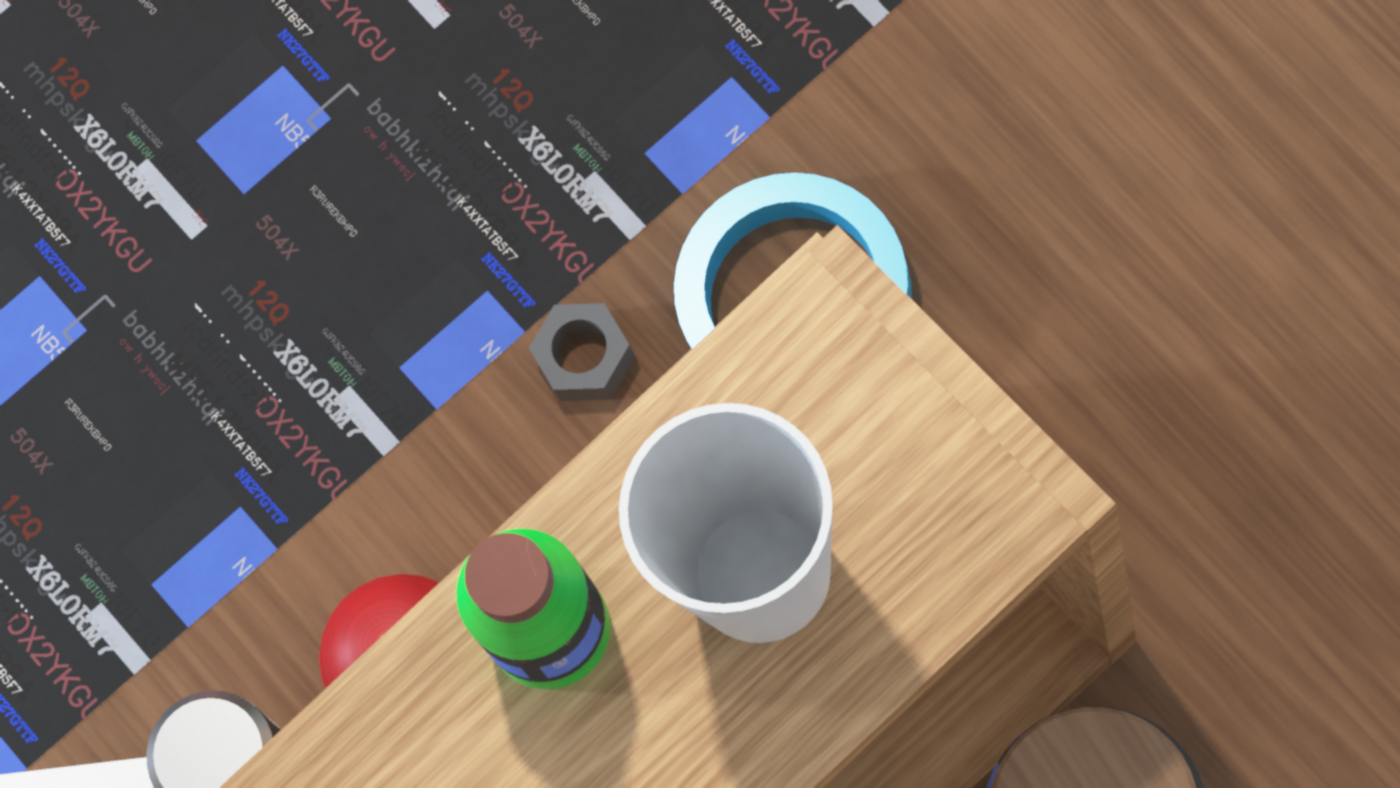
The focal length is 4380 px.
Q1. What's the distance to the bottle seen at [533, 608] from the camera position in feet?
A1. 5.1

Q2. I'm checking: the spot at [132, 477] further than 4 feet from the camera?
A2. yes

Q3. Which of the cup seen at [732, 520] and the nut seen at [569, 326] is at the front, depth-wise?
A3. cup

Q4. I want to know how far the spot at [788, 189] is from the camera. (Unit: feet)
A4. 6.3

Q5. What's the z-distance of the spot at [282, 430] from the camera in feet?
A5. 9.7

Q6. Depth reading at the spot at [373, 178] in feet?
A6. 9.8

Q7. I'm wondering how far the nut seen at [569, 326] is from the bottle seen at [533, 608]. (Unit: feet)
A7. 1.3

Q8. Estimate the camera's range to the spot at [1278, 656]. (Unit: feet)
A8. 6.1

